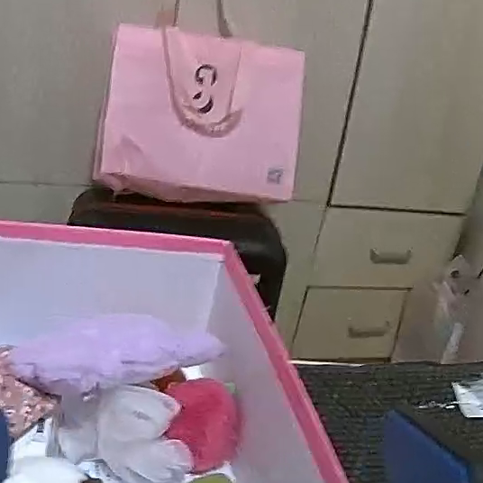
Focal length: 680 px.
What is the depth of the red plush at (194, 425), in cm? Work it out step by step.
True span ≈ 4.2 cm
Endpoints: (168, 425), (239, 425)
Span in the image = 239 - 168 = 71 px
Distance = focal length * true span / span in the image = 680 * 4.2 / 71 = 40.2 cm
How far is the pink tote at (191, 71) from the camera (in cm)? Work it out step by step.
True span ≈ 31.2 cm
Endpoints: (112, 62), (303, 84)
Span in the image = sqrt((303 - 112)^2 + (84 - 62)^2) = 192 px
Distance = focal length * true span / span in the image = 680 * 31.2 / 192 = 110.5 cm
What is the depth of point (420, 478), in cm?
12.2
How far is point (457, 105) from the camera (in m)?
1.258
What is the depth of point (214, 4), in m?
1.088
